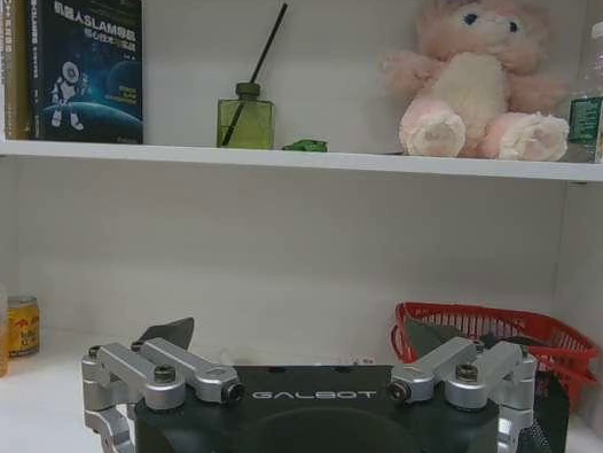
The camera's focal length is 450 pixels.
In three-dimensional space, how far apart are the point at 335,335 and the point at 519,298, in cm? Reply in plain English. A straight line from the point at 335,335 to the point at 519,298 would be 30.8 cm long.
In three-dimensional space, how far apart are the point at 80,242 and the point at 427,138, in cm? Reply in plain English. A straight line from the point at 80,242 to the point at 427,138 would be 63.6 cm long.
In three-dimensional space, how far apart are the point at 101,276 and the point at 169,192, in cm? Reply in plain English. A straight line from the point at 101,276 to the point at 169,192 would be 20.8 cm long.
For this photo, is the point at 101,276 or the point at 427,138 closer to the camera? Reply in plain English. The point at 101,276 and the point at 427,138 differ in depth, and the closer of them is the point at 427,138.
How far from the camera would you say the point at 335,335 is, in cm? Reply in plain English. The camera's distance to the point at 335,335 comes out to 78.7 cm.
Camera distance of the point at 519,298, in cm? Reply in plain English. Measured from the camera, the point at 519,298 is 75.3 cm away.
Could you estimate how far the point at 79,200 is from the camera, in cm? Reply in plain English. Measured from the camera, the point at 79,200 is 80.6 cm away.
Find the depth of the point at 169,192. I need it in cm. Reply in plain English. In camera coordinates, the point at 169,192 has a depth of 78.8 cm.
